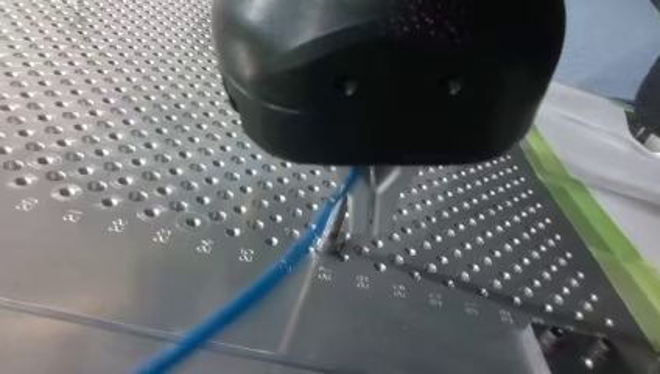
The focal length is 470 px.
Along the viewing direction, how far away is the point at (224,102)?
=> 35.8 cm
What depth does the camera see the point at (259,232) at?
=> 24.6 cm
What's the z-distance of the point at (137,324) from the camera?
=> 18.1 cm
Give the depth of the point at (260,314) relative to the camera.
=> 20.3 cm
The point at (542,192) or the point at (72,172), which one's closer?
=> the point at (72,172)
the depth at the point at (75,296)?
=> 18.2 cm
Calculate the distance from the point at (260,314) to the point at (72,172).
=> 12.5 cm
